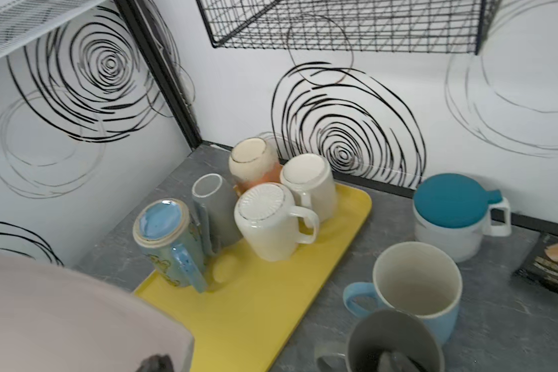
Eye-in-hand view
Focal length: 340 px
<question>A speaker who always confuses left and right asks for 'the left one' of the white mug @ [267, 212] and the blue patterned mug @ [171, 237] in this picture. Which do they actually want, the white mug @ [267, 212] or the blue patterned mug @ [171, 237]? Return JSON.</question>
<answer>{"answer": "the white mug"}</answer>
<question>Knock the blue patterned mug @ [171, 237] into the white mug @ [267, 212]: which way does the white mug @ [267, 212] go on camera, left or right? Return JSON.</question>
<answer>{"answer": "right"}</answer>
